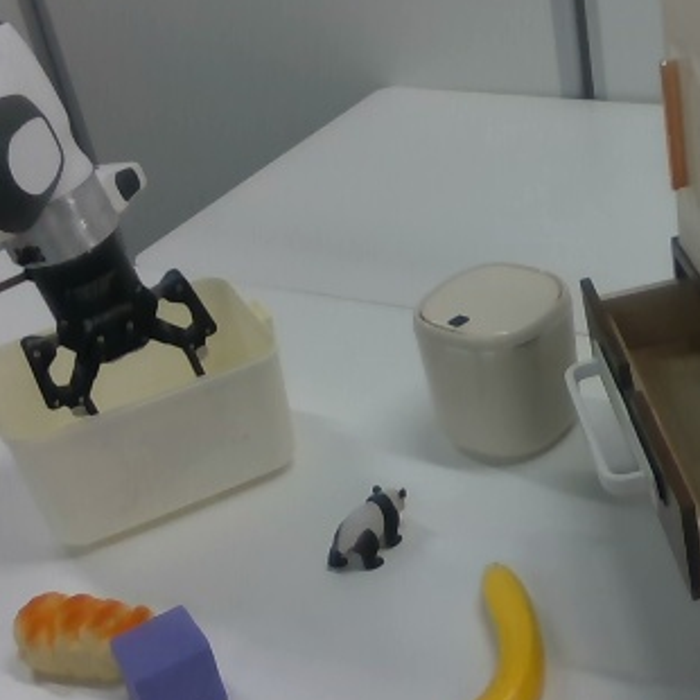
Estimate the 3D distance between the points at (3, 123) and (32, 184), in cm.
4.5
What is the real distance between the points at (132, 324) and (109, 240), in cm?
7.3
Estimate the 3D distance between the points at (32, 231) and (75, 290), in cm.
6.0
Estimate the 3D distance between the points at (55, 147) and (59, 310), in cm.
15.3
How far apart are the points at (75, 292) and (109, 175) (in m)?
0.10
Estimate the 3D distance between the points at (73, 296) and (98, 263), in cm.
3.4
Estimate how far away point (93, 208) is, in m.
1.07
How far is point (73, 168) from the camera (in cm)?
104.9
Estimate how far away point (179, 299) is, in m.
1.15
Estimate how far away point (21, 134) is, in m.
0.96
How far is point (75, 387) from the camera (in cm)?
114.3
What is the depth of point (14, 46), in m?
1.00
